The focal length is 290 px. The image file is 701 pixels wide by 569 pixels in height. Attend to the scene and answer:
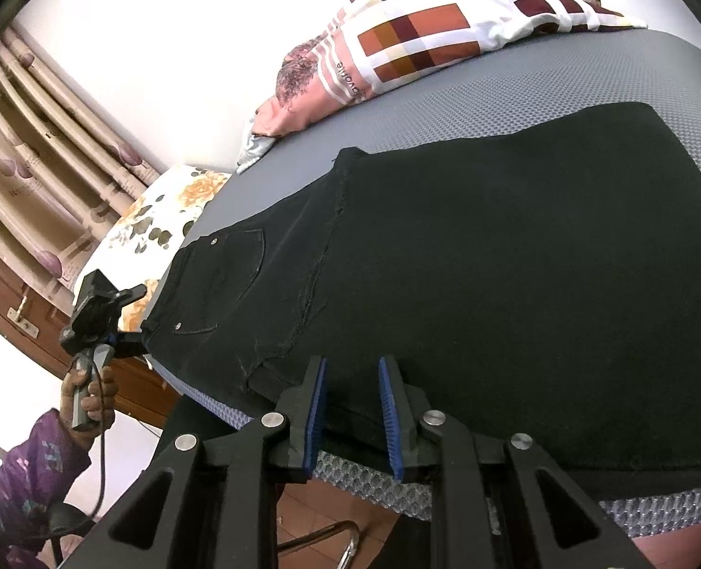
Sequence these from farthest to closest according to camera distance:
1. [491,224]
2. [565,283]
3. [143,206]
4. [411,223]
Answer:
[143,206] > [411,223] > [491,224] > [565,283]

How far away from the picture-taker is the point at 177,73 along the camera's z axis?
0.58 metres

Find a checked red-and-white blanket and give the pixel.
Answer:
(427, 40)

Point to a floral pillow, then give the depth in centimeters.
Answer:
(152,224), 69.5 centimeters

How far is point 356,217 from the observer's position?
0.19m

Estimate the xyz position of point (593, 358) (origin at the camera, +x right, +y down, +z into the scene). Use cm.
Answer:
(8.9, 2.7, 7.6)

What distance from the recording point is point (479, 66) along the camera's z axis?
0.28m

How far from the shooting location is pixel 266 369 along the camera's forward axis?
6.35 inches

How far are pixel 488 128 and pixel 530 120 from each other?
0.04 meters

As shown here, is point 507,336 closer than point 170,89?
Yes

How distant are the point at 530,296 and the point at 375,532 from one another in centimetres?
72.9

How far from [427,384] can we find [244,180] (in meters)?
0.63

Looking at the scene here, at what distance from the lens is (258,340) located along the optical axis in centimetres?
18.0

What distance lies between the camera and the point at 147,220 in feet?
2.30

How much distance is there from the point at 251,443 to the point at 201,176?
0.97 m

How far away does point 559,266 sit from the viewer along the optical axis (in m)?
0.10

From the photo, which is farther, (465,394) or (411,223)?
(411,223)

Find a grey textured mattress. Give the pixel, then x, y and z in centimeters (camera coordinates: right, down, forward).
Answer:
(497, 92), at (14.6, -19.4, 21.7)

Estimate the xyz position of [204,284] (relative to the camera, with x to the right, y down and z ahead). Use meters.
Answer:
(-0.155, 0.000, 0.281)

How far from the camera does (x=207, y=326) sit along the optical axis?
23.2cm
